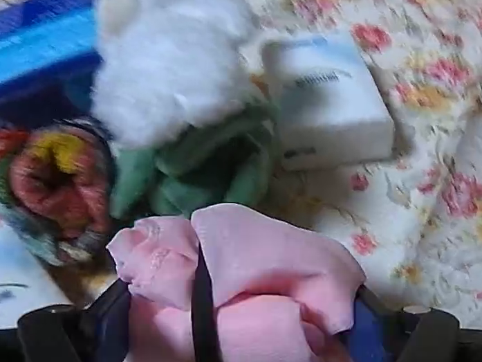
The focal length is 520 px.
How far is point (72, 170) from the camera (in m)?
0.18
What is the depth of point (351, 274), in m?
0.12
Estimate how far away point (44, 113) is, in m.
0.24
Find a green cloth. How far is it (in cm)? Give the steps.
Location: (226, 161)
Opposite edges: (116, 179), (272, 151)
Span in pixels = sqrt((272 - 116)**2 + (179 - 151)**2) = 158 px
Real span ~ 5.9 cm
Depth = focal length * real span / span in pixels = 520 * 5.9 / 158 = 19.4 cm
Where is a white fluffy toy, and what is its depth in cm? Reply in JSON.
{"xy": [172, 33], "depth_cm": 16.7}
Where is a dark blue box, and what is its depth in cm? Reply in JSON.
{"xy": [22, 64], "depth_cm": 22.8}
